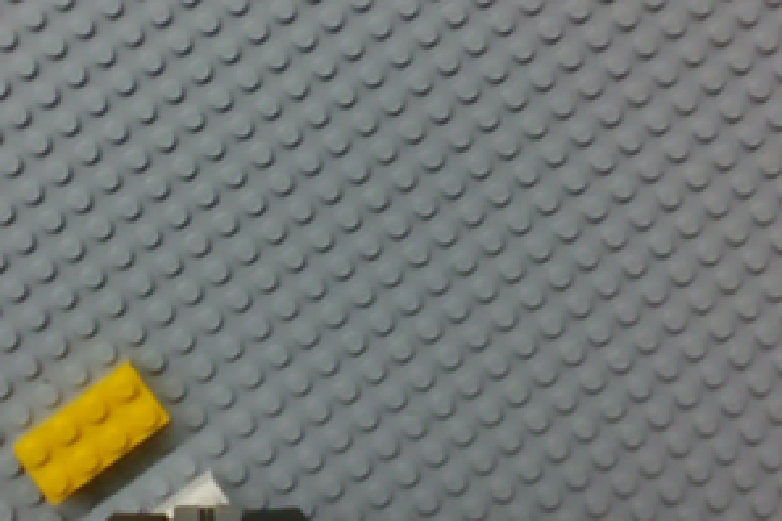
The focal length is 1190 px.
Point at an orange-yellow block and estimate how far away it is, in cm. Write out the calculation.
Location: (75, 446)
Opposite edges: (31, 477), (148, 391)
Span in pixels = sqrt((148 - 31)^2 + (477 - 391)^2) = 145 px
Actual span: about 3.2 cm
Depth = focal length * actual span / span in pixels = 1190 * 3.2 / 145 = 26.3 cm
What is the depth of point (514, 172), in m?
0.278
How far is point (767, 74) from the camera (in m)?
0.282
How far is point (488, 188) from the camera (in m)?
0.276
